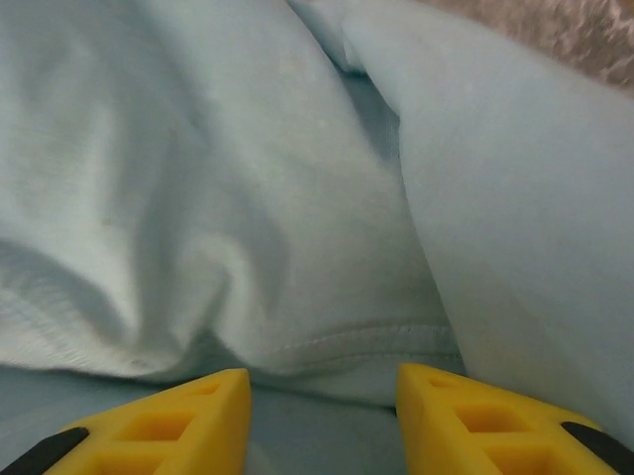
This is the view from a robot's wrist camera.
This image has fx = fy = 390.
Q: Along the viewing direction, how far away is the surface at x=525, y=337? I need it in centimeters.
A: 7.7 cm
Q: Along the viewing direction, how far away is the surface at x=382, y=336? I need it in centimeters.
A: 10.6 cm
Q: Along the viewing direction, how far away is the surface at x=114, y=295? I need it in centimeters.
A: 9.6 cm
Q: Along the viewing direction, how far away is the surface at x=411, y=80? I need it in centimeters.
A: 9.0 cm
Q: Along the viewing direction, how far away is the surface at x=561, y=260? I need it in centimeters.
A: 7.0 cm
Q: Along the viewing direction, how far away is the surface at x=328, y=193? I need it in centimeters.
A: 10.6 cm
